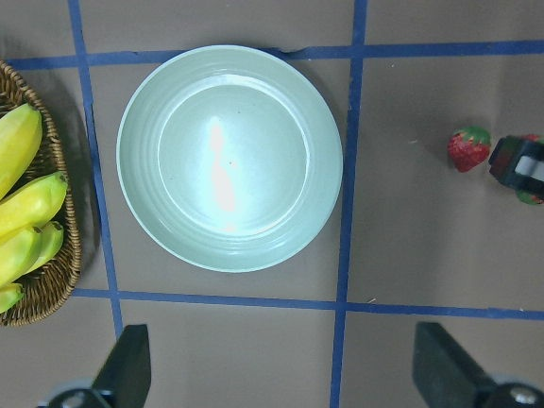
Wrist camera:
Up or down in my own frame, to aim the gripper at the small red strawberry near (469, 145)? up
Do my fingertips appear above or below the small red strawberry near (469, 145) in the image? below
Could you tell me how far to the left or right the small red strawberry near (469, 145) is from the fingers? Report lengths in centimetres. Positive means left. -15.6
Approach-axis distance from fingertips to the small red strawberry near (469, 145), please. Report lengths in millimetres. 205
